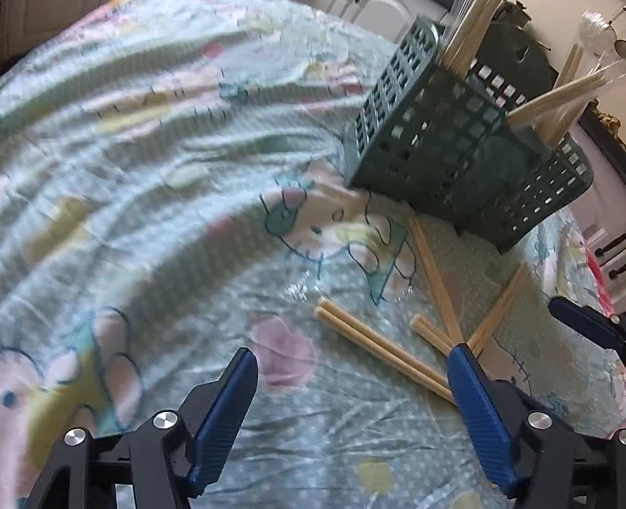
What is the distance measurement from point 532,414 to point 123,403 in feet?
0.45

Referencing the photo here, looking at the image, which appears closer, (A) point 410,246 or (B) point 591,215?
(A) point 410,246

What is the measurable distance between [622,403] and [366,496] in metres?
0.39

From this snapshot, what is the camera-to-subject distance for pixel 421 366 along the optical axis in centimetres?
16.3

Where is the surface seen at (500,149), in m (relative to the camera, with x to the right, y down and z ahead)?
(0.125, -0.074, 0.195)

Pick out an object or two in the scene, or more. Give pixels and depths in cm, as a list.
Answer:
- basket [457, 155]: 20.5 cm

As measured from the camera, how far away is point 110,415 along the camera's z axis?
0.327 ft

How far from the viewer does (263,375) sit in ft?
0.45

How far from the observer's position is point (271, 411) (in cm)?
12.8

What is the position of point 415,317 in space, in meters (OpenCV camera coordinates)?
(0.058, 0.036, 0.184)

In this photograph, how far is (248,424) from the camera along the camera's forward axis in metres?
0.12

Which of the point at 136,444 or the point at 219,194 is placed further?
the point at 219,194

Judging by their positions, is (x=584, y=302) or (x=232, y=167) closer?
(x=232, y=167)

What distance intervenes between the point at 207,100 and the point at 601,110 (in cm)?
134.9

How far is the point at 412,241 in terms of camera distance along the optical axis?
0.23m

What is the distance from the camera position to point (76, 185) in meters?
0.14

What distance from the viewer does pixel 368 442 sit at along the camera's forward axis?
0.442ft

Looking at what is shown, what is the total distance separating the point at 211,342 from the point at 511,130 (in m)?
0.21
